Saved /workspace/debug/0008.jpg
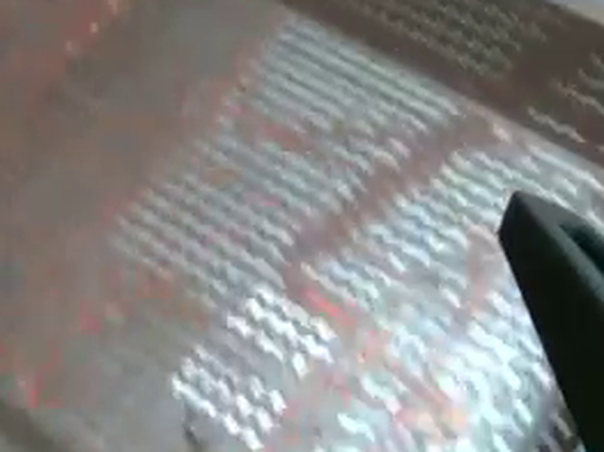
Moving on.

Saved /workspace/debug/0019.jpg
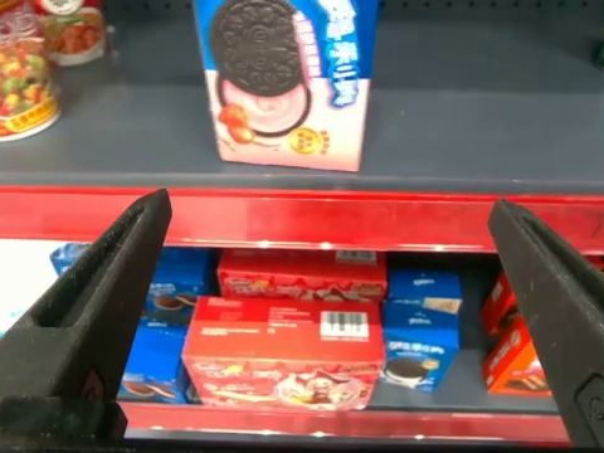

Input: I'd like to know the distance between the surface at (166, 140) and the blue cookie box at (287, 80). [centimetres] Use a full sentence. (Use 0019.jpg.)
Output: Measured in 3D, the distance from the surface at (166, 140) to the blue cookie box at (287, 80) is 11.7 centimeters.
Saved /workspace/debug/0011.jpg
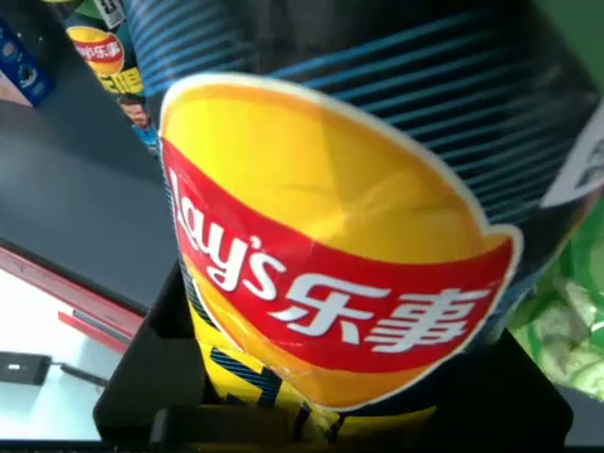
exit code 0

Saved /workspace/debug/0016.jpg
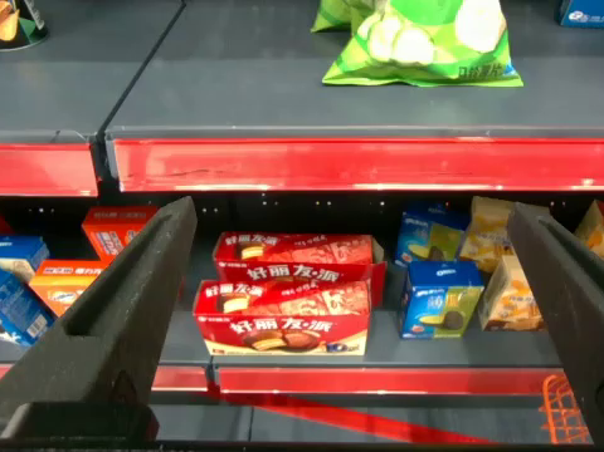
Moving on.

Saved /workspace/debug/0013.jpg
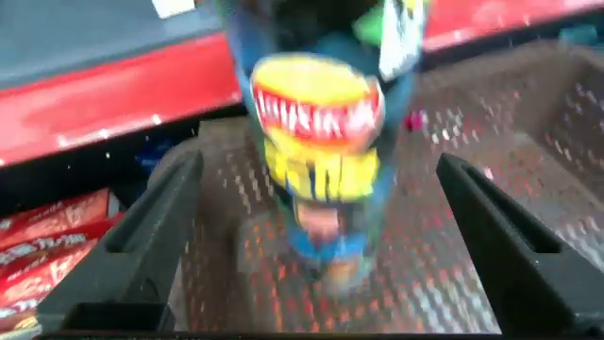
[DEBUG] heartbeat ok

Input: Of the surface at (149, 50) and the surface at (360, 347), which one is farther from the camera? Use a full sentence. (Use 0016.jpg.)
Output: Depth comparison of the surface at (360, 347) and the surface at (149, 50): the farther is the surface at (360, 347).
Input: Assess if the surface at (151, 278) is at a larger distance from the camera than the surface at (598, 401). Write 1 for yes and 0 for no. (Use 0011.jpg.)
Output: 1
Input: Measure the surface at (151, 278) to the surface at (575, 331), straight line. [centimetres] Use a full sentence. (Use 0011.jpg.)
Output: The actual distance between the surface at (151, 278) and the surface at (575, 331) is close to 32.3 centimeters.
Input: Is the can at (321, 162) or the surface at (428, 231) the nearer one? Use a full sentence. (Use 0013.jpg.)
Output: Between the can at (321, 162) and the surface at (428, 231), the one that comes first in depth is the can at (321, 162).
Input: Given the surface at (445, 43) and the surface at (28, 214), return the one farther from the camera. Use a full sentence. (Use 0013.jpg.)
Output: Checking the surface at (445, 43) against the surface at (28, 214), the farther from the camera turns out to be the surface at (28, 214).
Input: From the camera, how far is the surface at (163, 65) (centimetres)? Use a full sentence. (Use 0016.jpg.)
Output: Relative to the camera, the surface at (163, 65) sits at a depth of 36.0 centimeters.
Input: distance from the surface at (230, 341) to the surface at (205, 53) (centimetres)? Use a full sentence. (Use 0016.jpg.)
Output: A straight line from the surface at (230, 341) to the surface at (205, 53) would be 33.8 centimeters long.
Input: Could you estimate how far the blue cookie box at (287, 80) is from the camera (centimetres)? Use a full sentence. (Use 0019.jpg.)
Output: Seen from the camera, the blue cookie box at (287, 80) lies at a depth of 24.4 centimeters.
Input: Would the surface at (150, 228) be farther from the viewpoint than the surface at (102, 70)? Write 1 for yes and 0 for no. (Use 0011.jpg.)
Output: 1
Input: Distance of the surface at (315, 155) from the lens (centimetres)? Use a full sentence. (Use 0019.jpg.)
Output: The surface at (315, 155) lies at roughly 27.6 centimeters from the camera.
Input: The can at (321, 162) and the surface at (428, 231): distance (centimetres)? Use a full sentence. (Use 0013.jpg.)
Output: The estimated distance from the surface at (428, 231) to the can at (321, 162) is 15.4 centimeters.
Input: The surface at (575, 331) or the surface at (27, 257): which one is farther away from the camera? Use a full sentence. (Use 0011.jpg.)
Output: Looking at the surface at (575, 331) and the surface at (27, 257), the one further back is the surface at (27, 257).
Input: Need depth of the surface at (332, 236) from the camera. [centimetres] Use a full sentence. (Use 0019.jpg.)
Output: Seen from the camera, the surface at (332, 236) lies at a depth of 28.2 centimeters.
